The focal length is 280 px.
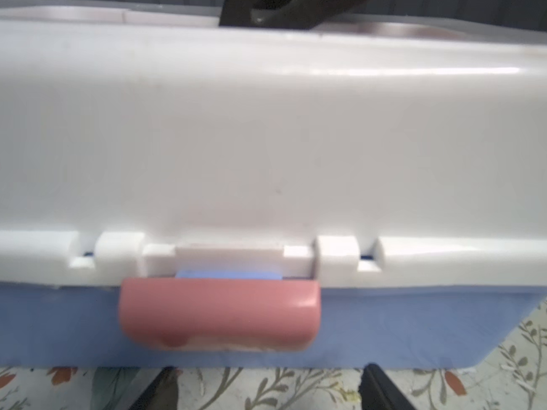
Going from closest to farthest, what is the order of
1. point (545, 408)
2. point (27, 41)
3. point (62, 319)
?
point (27, 41), point (62, 319), point (545, 408)

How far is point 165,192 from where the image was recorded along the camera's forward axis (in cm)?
7.7

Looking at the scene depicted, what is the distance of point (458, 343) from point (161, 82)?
0.470 feet

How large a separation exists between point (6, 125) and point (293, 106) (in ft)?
0.223

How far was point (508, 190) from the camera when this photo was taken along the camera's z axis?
0.080m

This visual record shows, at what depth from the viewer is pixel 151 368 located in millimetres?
130

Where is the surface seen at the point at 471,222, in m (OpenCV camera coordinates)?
(0.059, 0.005, 0.085)

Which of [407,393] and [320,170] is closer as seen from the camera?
[320,170]

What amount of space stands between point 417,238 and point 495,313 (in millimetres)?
54

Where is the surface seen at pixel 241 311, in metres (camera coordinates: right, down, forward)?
(-0.008, 0.026, 0.072)

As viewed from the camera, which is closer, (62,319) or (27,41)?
(27,41)

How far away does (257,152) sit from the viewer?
0.073m

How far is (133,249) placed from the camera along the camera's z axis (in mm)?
80

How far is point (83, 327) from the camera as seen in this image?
10.4 cm

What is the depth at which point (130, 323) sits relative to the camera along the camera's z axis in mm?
72

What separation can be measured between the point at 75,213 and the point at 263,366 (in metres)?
0.102

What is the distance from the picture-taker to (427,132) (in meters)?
0.072
